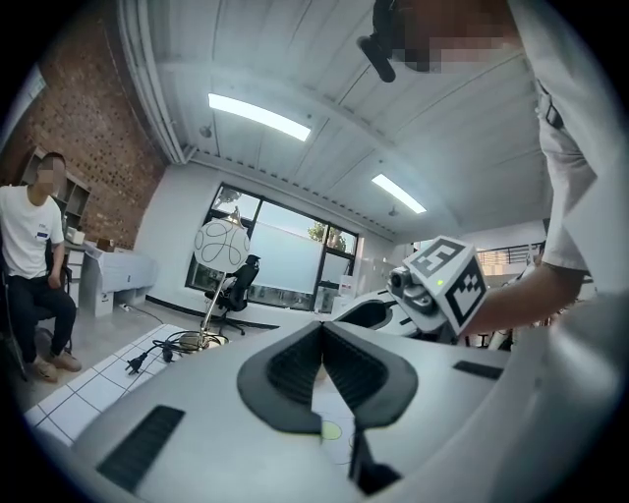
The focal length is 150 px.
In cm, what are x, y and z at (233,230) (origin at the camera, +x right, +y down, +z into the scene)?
(-18.8, -4.8, 30.7)

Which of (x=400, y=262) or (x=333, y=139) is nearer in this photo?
(x=333, y=139)

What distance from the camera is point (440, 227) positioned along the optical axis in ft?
9.640

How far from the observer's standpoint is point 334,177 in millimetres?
2432

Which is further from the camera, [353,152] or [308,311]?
[308,311]

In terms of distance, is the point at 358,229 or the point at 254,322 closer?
the point at 254,322

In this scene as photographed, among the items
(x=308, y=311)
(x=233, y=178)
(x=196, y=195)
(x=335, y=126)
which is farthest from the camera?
(x=308, y=311)

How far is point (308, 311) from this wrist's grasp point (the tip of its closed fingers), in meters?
3.263

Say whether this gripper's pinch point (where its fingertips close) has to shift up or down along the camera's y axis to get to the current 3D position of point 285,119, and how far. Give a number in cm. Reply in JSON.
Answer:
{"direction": "up", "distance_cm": 137.7}

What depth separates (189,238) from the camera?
213.7 cm

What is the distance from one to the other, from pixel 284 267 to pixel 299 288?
0.551m

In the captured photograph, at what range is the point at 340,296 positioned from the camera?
9.564ft

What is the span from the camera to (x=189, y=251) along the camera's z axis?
2.130m

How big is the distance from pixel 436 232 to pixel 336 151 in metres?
3.011

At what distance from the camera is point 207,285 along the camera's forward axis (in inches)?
93.38

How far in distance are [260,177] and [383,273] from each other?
3343 mm

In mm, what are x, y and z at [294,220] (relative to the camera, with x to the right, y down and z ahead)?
(-517, -696, 3270)

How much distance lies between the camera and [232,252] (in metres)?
0.299

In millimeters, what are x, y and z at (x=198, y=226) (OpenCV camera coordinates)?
(-2136, -451, 2232)

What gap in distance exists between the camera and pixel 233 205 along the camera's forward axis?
268.2 centimetres

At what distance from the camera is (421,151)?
1477 mm

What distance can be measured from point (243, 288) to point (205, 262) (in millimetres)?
1952

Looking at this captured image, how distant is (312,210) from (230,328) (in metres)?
2.810

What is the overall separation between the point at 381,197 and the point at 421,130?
4.985ft

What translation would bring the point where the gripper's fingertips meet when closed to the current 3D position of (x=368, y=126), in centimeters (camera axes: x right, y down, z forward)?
(56.6, -148.0, 123.8)

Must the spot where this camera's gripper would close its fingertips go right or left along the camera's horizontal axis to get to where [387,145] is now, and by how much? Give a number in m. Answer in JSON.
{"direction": "right", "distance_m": 0.832}

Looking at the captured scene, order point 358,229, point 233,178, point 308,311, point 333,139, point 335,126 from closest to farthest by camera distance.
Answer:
point 335,126
point 333,139
point 233,178
point 308,311
point 358,229
